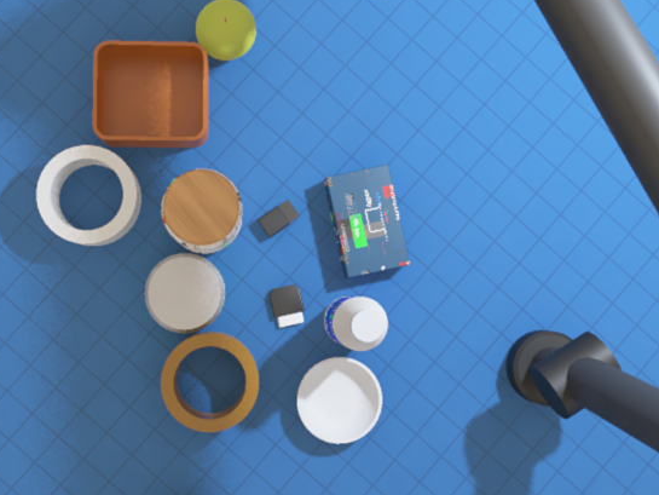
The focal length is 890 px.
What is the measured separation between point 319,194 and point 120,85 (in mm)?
252

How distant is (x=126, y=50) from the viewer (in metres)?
0.956

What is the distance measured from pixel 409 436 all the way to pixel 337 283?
18.6 centimetres

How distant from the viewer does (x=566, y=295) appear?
1.019 m

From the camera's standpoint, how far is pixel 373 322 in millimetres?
843

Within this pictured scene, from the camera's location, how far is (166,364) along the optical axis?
0.921 meters

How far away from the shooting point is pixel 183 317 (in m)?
0.938

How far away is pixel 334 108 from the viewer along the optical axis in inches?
39.44

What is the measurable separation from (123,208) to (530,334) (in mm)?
461

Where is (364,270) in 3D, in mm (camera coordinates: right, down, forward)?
(38, 25, 961)

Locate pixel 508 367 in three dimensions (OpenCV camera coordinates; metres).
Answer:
(0.197, 0.132, 0.994)

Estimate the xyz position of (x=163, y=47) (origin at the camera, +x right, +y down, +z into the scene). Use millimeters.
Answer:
(-178, -214, 948)

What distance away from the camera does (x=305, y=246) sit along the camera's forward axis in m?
0.991

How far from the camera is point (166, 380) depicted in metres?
0.921

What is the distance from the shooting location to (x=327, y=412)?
0.980 m
